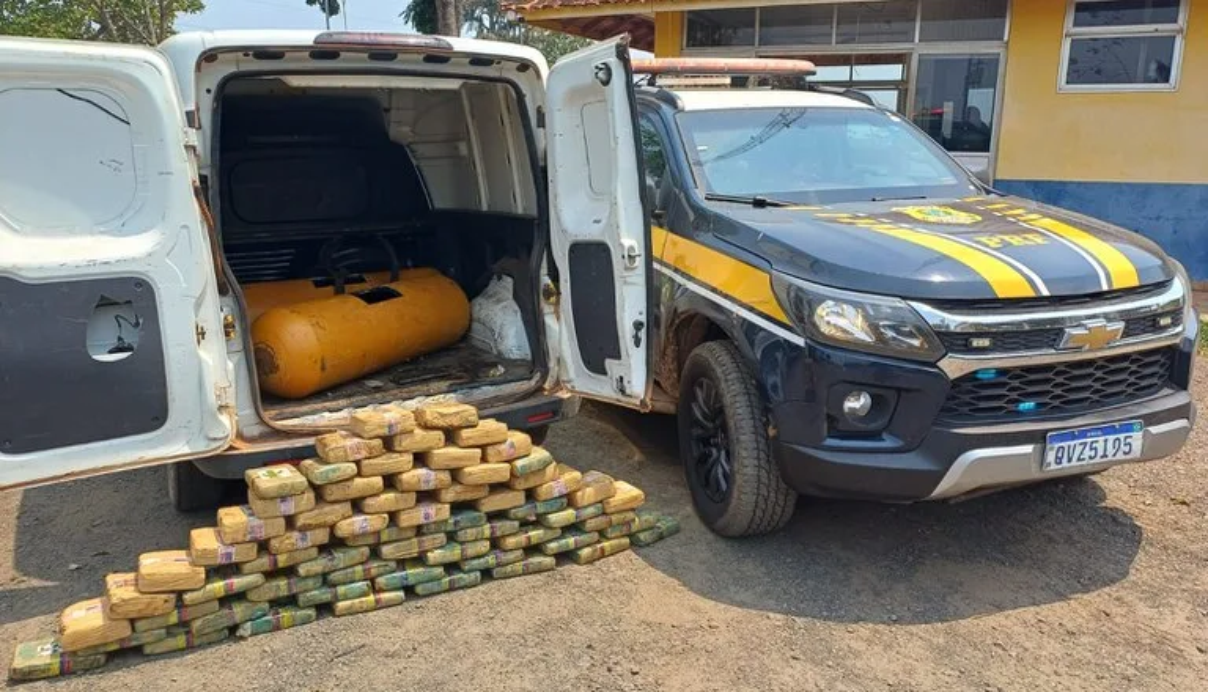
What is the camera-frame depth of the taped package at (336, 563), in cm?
337.5
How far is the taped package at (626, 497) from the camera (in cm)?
383.4
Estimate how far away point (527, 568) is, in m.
3.65
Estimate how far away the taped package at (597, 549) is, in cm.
376.4
